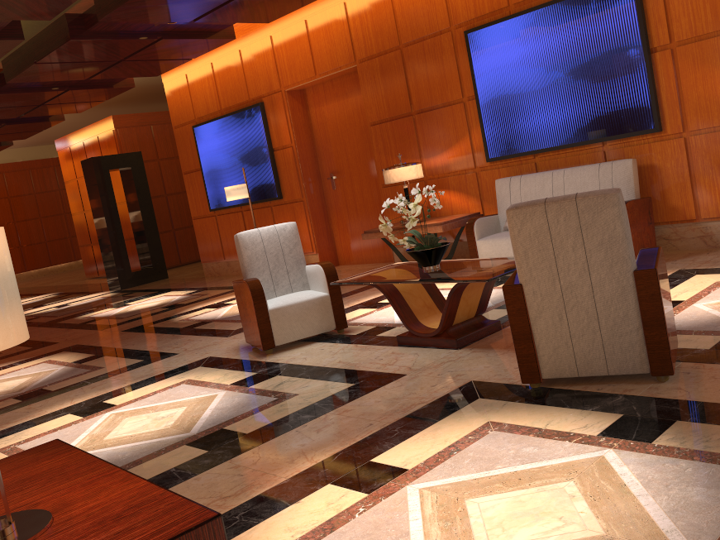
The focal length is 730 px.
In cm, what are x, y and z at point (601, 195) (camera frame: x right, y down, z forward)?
(110, -34, 330)

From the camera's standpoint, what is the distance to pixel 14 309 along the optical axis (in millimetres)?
1759

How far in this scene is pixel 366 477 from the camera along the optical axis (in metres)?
3.09

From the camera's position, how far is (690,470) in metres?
2.58

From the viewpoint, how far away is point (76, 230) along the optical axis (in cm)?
1835

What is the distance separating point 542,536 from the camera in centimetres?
235

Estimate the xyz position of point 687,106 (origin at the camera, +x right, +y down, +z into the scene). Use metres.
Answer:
(2.92, -1.46, 6.40)

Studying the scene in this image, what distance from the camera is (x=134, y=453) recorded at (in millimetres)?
4020

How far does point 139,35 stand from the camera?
8.54m

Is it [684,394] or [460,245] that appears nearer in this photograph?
[684,394]

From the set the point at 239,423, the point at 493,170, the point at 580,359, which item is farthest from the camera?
the point at 493,170

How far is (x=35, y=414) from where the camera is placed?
535 cm

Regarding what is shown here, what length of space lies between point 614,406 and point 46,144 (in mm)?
24152

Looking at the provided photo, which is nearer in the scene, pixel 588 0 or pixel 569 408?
pixel 569 408

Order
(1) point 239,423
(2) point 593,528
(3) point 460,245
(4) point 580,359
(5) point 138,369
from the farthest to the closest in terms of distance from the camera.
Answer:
(3) point 460,245
(5) point 138,369
(1) point 239,423
(4) point 580,359
(2) point 593,528

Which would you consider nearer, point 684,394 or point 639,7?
point 684,394

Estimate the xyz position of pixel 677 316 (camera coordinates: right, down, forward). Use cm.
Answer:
(200, 29, 458)

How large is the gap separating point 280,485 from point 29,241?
911 inches

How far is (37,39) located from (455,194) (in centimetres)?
523

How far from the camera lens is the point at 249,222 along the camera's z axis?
11.7 meters

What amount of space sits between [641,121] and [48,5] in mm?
5540

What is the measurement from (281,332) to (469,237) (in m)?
2.64

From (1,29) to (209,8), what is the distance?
209 cm
